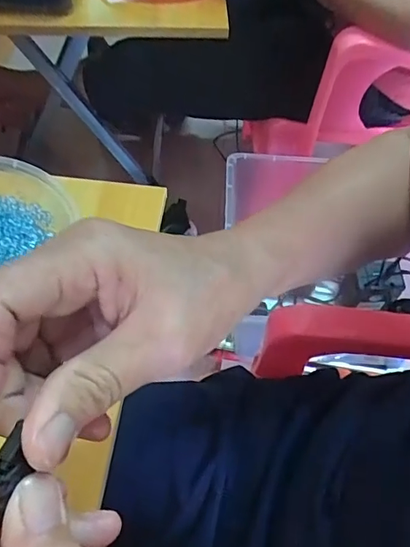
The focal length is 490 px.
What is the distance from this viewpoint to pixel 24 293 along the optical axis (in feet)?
0.536

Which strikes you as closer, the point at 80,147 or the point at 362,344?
the point at 362,344

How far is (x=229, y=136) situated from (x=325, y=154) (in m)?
0.423

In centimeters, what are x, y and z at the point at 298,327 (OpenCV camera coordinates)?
(8.0, 4.6, 41.8)

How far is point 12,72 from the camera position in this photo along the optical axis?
44.19 inches

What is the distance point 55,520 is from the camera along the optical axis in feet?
0.508

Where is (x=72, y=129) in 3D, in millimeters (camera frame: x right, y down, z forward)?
(-342, -372, 1268)

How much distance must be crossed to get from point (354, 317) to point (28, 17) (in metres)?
0.631

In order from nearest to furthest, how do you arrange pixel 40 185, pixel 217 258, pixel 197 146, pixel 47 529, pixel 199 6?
pixel 47 529 → pixel 217 258 → pixel 40 185 → pixel 199 6 → pixel 197 146

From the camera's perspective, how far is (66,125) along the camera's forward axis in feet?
4.122

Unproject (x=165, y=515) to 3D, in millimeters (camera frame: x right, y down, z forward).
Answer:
(-32, 199, 405)

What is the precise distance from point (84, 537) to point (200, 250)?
0.116 m

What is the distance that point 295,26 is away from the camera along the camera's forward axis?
76.0 centimetres

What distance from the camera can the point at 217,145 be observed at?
1.304 m

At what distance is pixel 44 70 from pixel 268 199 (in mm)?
485

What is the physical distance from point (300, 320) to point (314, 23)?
552 millimetres

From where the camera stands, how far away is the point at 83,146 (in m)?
1.326

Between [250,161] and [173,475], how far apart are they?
48.8 centimetres

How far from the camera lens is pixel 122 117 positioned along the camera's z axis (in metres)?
1.226

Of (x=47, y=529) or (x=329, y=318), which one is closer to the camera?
(x=47, y=529)

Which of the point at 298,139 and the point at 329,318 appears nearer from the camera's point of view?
the point at 329,318

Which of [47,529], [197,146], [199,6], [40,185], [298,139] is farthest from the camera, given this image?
[197,146]

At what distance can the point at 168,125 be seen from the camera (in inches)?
49.01
